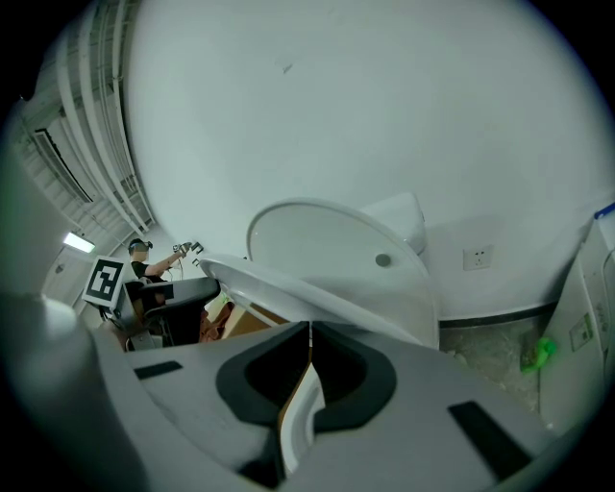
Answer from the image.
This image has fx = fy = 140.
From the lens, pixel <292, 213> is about 0.16m away.
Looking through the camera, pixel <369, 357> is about 0.06m away.
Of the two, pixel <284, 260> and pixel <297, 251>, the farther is pixel <284, 260>.
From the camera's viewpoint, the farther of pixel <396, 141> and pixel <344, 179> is pixel <344, 179>.
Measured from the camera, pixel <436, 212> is 0.26m away.
